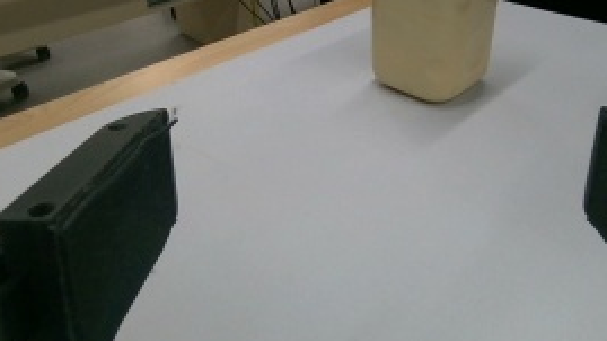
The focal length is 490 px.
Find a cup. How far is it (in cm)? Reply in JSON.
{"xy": [434, 21], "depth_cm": 36.1}
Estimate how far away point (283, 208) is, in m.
0.300
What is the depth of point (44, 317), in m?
0.063
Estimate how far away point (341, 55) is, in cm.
49.3
